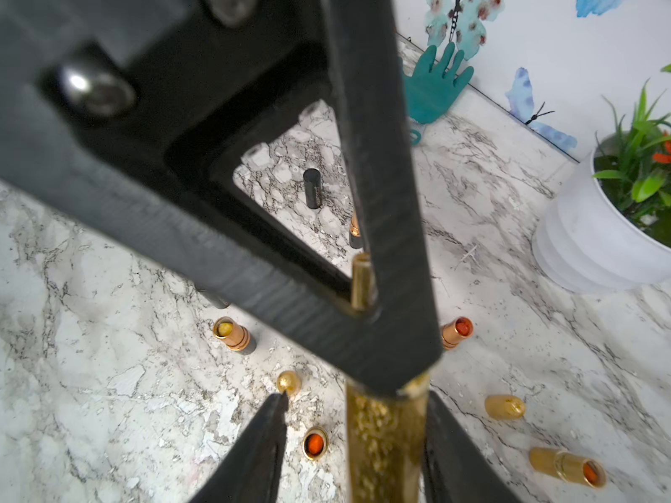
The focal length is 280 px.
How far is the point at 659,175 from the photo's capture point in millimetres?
191

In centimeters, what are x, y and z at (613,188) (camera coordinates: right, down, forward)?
(23.5, -5.0, 22.9)

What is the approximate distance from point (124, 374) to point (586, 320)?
1.515ft

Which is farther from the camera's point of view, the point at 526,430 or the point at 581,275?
the point at 581,275

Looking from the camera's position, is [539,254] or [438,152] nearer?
[539,254]

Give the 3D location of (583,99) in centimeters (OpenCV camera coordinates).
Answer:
(34.8, -19.9, 38.1)

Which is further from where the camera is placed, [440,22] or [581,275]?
[440,22]

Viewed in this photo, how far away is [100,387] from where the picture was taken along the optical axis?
0.259m

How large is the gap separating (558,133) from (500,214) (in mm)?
203

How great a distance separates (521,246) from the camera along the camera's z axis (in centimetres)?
33.0

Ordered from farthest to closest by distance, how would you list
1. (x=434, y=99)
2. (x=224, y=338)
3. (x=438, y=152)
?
1. (x=434, y=99)
2. (x=438, y=152)
3. (x=224, y=338)

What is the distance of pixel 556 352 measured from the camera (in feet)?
0.906

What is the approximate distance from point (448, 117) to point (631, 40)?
0.688 feet

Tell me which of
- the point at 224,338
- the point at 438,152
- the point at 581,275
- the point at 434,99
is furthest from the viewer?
the point at 434,99

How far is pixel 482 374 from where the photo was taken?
267mm

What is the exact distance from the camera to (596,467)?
18.9 cm

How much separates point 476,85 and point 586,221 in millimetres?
360

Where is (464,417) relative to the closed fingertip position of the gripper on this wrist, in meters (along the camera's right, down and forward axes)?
(0.113, 0.089, 0.155)

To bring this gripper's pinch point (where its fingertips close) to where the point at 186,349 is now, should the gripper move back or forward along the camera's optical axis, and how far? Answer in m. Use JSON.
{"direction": "forward", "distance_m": 0.178}

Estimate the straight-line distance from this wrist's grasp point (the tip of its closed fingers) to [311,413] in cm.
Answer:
17.8

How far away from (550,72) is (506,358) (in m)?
0.390

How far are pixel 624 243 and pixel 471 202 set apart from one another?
0.525 ft

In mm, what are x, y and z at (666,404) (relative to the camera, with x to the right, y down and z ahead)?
(313, 135, 257)

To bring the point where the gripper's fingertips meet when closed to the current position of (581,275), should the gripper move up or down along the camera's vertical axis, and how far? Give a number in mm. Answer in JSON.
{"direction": "up", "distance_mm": 28}

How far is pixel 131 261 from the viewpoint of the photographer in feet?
1.028

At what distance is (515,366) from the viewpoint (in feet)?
0.887

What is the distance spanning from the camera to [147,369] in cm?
26.5
